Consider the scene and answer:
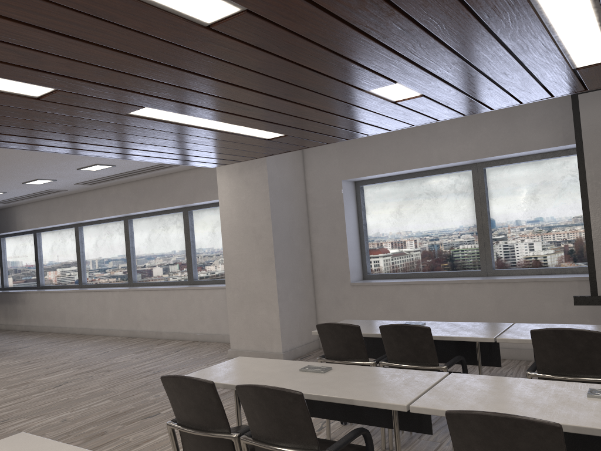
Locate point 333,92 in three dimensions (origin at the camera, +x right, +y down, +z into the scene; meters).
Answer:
(0.20, -0.83, 3.25)

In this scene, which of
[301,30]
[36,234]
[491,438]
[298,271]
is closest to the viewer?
[491,438]

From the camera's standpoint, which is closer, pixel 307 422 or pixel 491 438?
pixel 491 438

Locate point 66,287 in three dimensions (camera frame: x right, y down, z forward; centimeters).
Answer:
(-530, 140, 1179)

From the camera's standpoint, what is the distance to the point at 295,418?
7.44 ft

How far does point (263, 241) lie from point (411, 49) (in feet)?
15.0

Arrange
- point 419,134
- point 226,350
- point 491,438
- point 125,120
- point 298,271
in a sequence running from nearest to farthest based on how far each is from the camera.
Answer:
point 491,438
point 125,120
point 419,134
point 298,271
point 226,350

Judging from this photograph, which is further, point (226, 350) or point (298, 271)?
point (226, 350)

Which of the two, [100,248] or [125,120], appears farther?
[100,248]

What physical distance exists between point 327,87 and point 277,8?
1.15 meters

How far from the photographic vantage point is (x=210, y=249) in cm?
927

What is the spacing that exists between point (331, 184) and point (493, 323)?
366cm

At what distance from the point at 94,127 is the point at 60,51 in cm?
143

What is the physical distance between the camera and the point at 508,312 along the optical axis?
5994mm

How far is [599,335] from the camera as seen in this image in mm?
2883

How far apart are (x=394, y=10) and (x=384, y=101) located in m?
1.48

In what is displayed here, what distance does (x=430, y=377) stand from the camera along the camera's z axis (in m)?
2.75

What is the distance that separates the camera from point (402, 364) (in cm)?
362

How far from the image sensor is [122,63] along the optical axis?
8.07 ft

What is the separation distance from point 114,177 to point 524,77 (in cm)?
738

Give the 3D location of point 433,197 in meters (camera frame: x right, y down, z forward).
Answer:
(1.76, -0.38, 6.91)

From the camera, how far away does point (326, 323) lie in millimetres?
3868

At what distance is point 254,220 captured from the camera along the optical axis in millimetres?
6988
